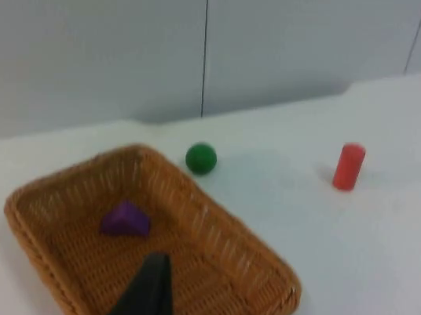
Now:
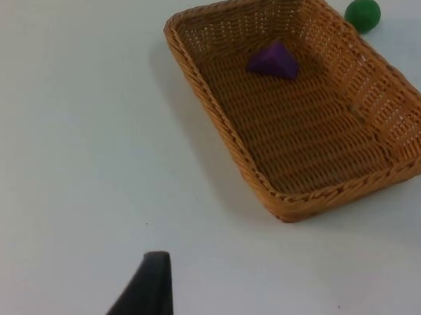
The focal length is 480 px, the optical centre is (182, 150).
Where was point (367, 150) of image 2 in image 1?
[226, 301]
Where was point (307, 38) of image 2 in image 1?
[154, 190]
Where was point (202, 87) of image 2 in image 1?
[48, 271]
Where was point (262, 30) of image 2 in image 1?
[110, 188]
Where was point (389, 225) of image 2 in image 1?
out of view
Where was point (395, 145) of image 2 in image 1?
[249, 291]
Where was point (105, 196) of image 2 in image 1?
out of view
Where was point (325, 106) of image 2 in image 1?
[180, 259]
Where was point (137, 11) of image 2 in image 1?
out of view
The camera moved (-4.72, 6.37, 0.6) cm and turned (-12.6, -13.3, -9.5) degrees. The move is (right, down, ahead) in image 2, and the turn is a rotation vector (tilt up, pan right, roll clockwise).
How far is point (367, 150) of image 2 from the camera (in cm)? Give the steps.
Match in image 1: (226, 301)
Lens distortion: small
Without the rotation = (226, 301) rotated by (12.6, 13.3, 9.5) degrees = (321, 209)
Shift in y = 209 − 150 = 59 px
Pixels from centre = 209 − 150 = 59 px
Depth = (focal length × move down − pixels from centre × move ahead) ÷ shift = (480 × 6.37 − 59 × 0.6) ÷ 59 = (3057.6 − 35.4) ÷ 59 = 3022.2 ÷ 59 = 51.2 cm
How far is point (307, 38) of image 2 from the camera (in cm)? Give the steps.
Match in image 1: (154, 190)
Lens distortion: small
Without the rotation = (154, 190) rotated by (12.6, 13.3, 9.5) degrees = (269, 88)
Shift in y = 88 − 38 = 50 px
Pixels from centre = 88 − 150 = -62 px
Depth = (focal length × move down − pixels from centre × move ahead) ÷ shift = (480 × 6.37 − (-62) × 0.6) ÷ 50 = (3057.6 − (-37.2)) ÷ 50 = 3094.8 ÷ 50 = 61.9 cm
